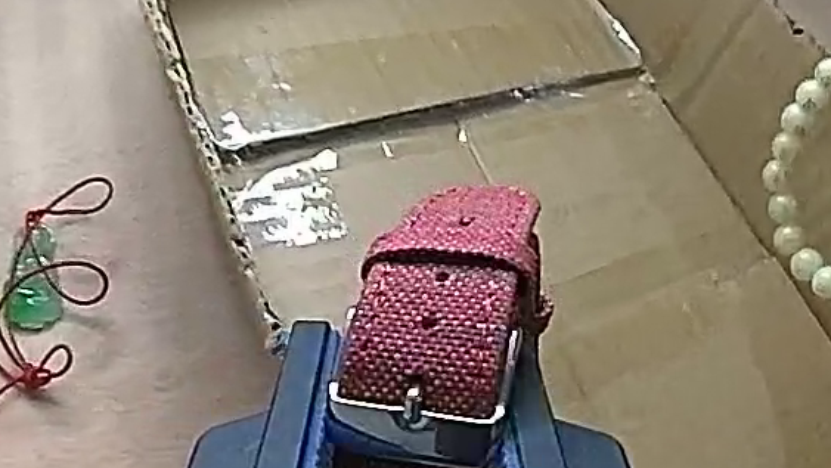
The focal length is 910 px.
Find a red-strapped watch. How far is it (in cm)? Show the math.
Location: (445, 313)
Edges: (338, 380), (503, 418)
Span in the image = sqrt((503 - 338)^2 + (418 - 380)^2) = 169 px
Physical span: about 1.9 cm
Distance from the camera = focal length * physical span / span in the image = 910 * 1.9 / 169 = 10.2 cm
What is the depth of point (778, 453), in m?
0.218
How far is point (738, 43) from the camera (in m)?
0.272
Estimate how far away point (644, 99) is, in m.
0.303
